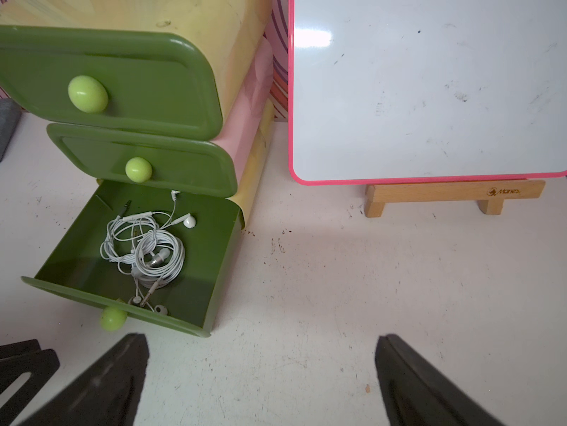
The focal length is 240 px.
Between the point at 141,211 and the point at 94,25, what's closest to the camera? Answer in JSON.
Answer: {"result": "point at 94,25"}
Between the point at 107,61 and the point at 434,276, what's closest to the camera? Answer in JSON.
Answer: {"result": "point at 107,61"}
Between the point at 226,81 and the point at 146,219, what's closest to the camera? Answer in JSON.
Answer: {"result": "point at 226,81"}
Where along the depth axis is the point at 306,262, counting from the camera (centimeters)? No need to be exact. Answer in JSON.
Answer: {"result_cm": 31}
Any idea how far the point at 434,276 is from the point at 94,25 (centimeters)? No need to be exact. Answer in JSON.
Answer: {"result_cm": 38}
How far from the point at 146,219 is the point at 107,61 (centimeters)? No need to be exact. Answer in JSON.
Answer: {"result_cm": 22}
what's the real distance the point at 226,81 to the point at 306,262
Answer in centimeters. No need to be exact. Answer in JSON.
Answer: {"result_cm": 21}
